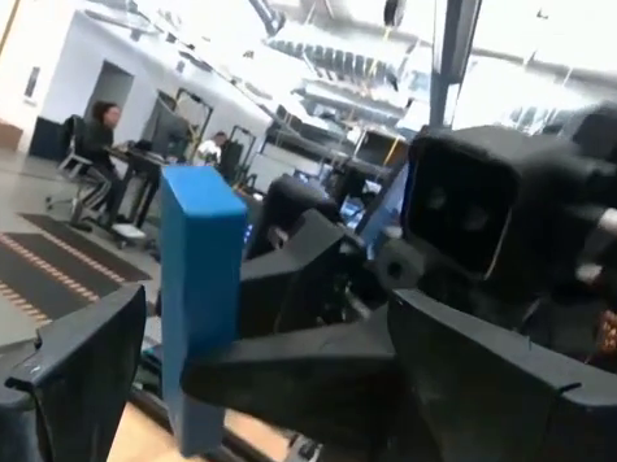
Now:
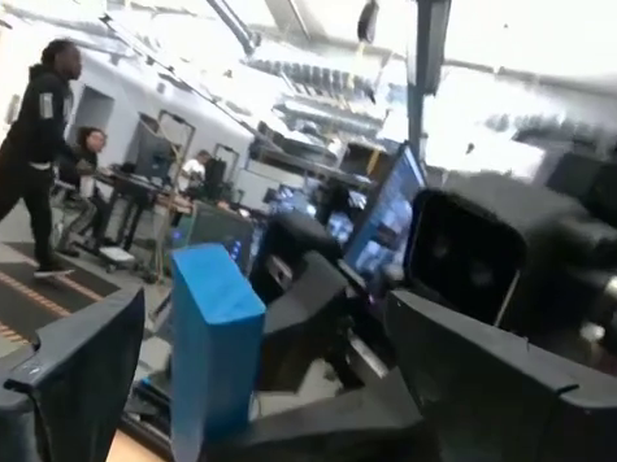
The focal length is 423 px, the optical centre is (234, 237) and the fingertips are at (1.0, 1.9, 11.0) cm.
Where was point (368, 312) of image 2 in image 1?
[364, 266]
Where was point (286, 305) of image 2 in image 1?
[277, 256]
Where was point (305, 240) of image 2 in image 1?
[304, 201]
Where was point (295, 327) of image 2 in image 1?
[284, 276]
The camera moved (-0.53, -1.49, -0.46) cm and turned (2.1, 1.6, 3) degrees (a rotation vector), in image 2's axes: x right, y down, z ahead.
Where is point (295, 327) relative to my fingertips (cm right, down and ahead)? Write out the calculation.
Same point in image 1: (284, 276)
Lens distortion: small
Without the rotation = (284, 276) rotated by (-2.1, -1.6, -3) degrees = (275, 289)
Parallax in y = 289 - 327 = -38 px
Pixels from centre = 289 - 237 = 52 px
Depth = (focal length × move down - pixels from centre × move ahead) / parallax = (423 × (-1.49) - 52 × (-0.46)) / (-38) = (-630.27 - (-23.92)) / (-38) = -606.35 / (-38) = 16.0 cm
Right of the camera = (x - centre x) × depth / focal length = (295 - 234) × 16.0 / 423 = 2.3 cm
Down from the camera = (y - centre y) × depth / focal length = (327 - 237) × 16.0 / 423 = 3.4 cm
Offset = (right, down, depth) - fingertips = (2.3, 3.4, 16.0) - (1.0, 1.9, 11.0) = (1.3, 1.5, 5.0) cm
Would closing now pinch that exact spot? no
